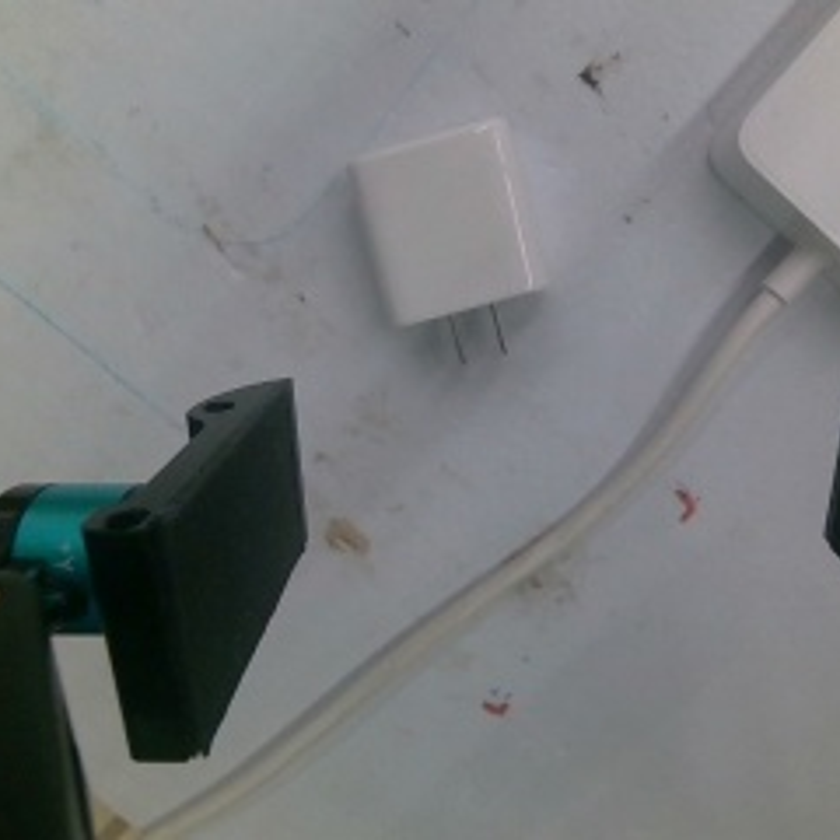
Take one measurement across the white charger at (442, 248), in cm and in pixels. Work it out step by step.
Actual size ≈ 4.7 cm
Opposite edges: (375, 267), (534, 223)
Apparent size = sqrt((534 - 375)^2 + (267 - 223)^2) = 165 px
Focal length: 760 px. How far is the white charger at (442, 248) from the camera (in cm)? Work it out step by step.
Depth = focal length * actual size / apparent size = 760 * 4.7 / 165 = 21.6 cm
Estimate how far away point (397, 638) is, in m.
0.26
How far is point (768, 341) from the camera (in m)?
0.24
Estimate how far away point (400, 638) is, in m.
0.26
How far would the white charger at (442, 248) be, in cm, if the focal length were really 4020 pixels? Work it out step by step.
Depth = focal length * actual size / apparent size = 4020 * 4.7 / 165 = 114.5 cm
